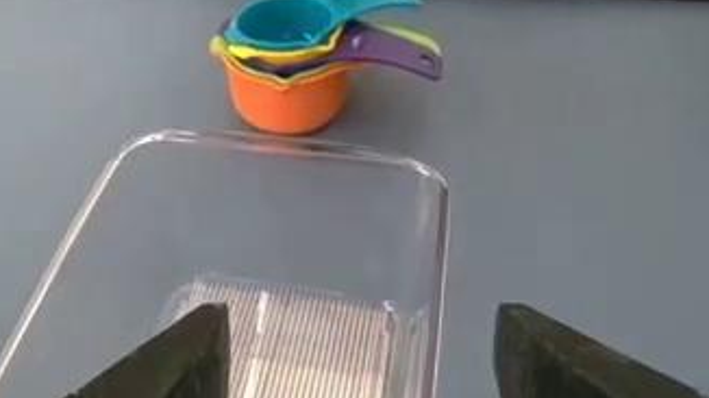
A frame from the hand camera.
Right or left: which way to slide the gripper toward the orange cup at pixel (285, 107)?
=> left
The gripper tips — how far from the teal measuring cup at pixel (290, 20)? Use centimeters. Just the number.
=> 37.3
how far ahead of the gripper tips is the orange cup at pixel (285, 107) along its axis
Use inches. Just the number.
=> 13.6
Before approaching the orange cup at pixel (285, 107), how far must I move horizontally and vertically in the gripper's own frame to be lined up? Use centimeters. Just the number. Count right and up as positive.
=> (-2.0, -3.5)
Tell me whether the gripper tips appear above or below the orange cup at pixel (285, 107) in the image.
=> below
